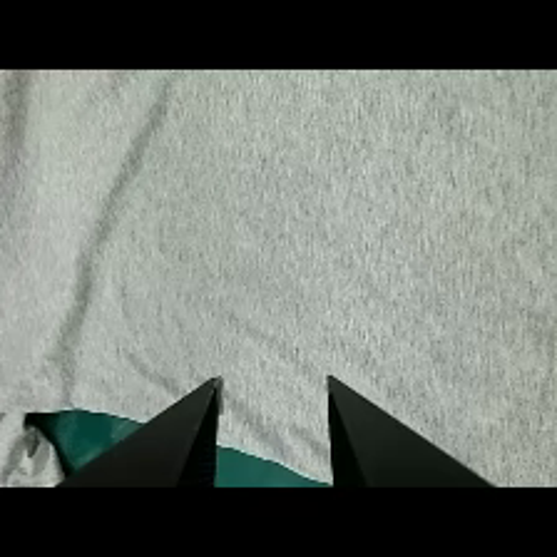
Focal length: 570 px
whats closer to the camera the point at (78,329) or the point at (172,162)
the point at (172,162)

Along the viewing direction, how far away is the point at (237,331), in mm?
398 mm

Roughly how far is the point at (369,433) from the point at (237,331) in the actual scene, in mm?
265 mm

Between the point at (329,192) and the point at (187,157), how far is it, in mm?
110 mm

Which one is deeper in the image, the point at (242,406) or the point at (369,433)?
the point at (242,406)

If I'm looking through this camera, how far away is the point at (329,192), in mm?
353 mm

